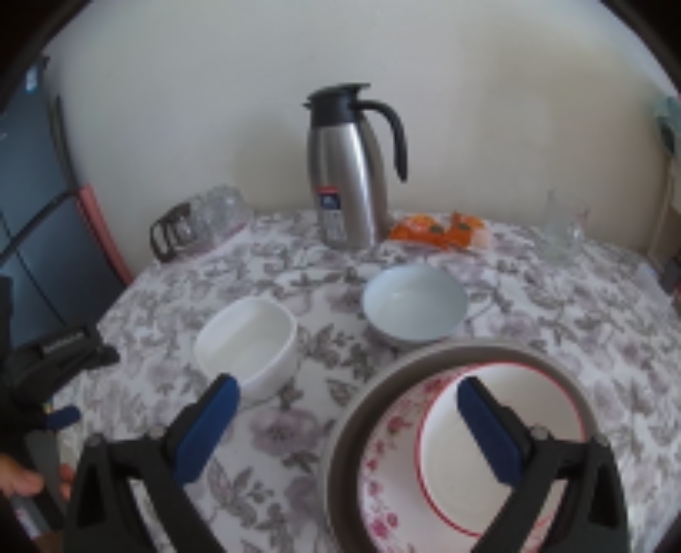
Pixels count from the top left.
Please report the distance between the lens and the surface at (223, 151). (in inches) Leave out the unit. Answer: 21.8
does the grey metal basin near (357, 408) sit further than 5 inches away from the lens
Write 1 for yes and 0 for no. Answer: 1
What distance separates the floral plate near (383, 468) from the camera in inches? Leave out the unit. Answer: 6.4
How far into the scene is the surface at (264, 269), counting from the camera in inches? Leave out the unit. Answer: 17.4
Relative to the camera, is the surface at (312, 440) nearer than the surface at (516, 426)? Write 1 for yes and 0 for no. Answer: 0
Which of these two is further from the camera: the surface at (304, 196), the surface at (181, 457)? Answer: surface at (304, 196)
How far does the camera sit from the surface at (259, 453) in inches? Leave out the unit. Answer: 8.6
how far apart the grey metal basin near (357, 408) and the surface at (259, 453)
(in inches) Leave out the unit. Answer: 4.8
